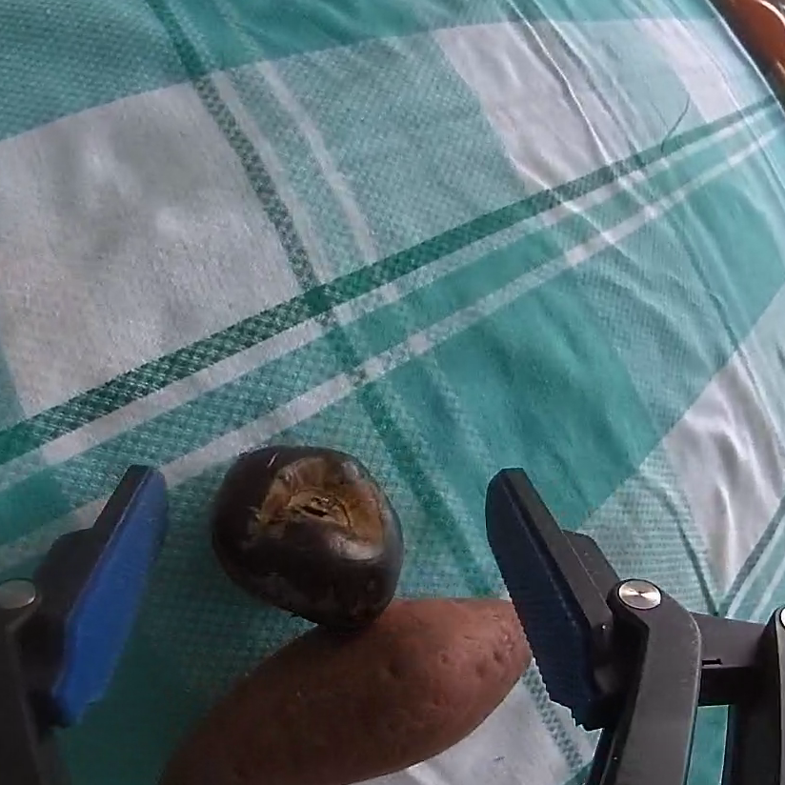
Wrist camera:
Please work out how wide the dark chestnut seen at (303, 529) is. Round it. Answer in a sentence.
The true width of the dark chestnut seen at (303, 529) is 0.04 metres.
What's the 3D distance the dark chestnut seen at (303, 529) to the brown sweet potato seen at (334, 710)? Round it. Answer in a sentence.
The distance of the dark chestnut seen at (303, 529) from the brown sweet potato seen at (334, 710) is about 0.04 metres.
